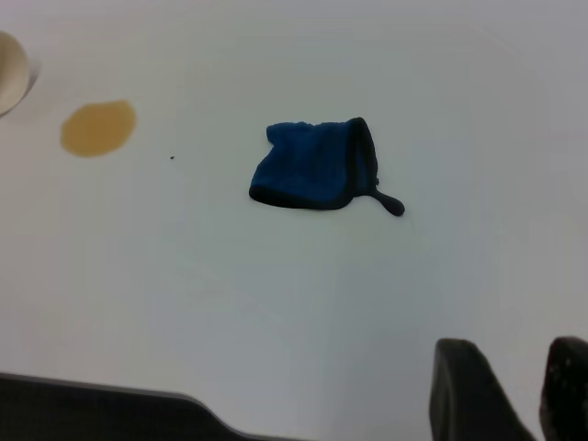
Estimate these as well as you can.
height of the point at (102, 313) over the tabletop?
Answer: 0 mm
